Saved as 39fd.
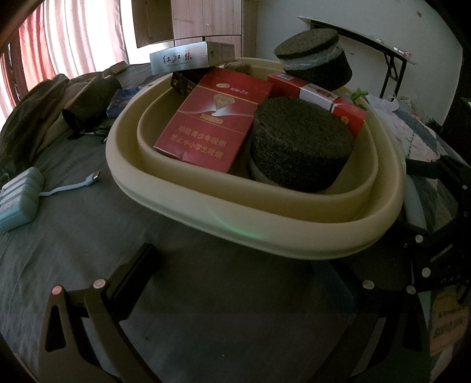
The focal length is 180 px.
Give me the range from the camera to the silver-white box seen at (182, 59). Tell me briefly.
It's 10.6cm away.
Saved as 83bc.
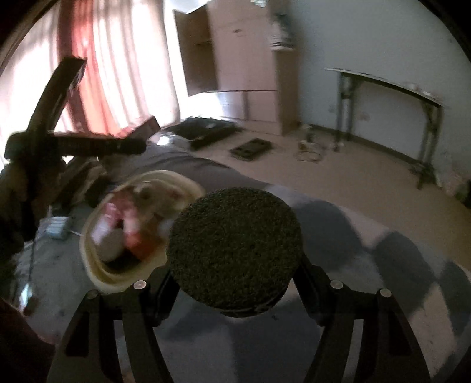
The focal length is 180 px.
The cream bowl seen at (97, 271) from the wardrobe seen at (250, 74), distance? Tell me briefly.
Just about 187.7cm.
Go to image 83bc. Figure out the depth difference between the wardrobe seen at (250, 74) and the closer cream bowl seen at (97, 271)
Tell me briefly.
The gap is 124.0cm.
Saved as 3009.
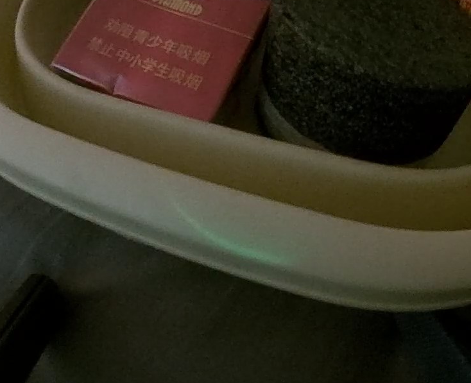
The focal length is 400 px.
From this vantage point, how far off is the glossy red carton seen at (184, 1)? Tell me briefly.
It's 10.3cm away.
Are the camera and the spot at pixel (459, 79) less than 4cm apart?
no
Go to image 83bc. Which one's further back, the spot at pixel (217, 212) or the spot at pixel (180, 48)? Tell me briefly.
My answer is the spot at pixel (180, 48).
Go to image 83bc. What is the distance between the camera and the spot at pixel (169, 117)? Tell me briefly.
Roughly 198.5cm.
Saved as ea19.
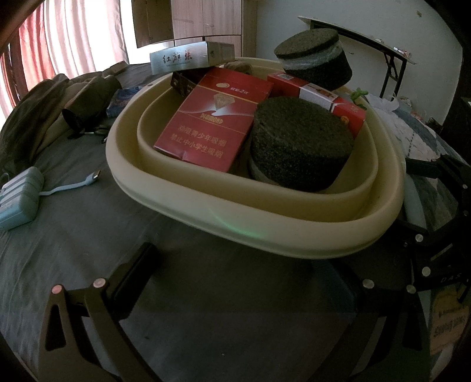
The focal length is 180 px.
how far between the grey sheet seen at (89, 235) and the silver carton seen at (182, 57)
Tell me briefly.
I get 15.5cm.
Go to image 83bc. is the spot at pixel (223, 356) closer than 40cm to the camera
yes
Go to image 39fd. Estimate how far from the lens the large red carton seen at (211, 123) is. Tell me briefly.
That's 10.6cm.
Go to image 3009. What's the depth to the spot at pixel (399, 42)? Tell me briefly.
Close to 8.5cm.
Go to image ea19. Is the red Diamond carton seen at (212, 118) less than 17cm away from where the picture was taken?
yes
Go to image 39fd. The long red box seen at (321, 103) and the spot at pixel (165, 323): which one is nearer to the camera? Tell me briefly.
The closer one is the spot at pixel (165, 323).
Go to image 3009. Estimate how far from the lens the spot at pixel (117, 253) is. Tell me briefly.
I'd estimate 11.3cm.
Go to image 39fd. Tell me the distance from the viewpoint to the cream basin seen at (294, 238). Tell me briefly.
Depth: 5.9cm.
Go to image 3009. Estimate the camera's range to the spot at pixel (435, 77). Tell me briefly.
8.0cm or so.
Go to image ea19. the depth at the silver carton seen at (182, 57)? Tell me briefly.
It's about 10.5cm away.
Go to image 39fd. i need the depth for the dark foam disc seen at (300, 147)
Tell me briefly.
Somewhere near 7.9cm.
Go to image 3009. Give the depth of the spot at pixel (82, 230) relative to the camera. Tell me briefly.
Roughly 11.6cm from the viewpoint.
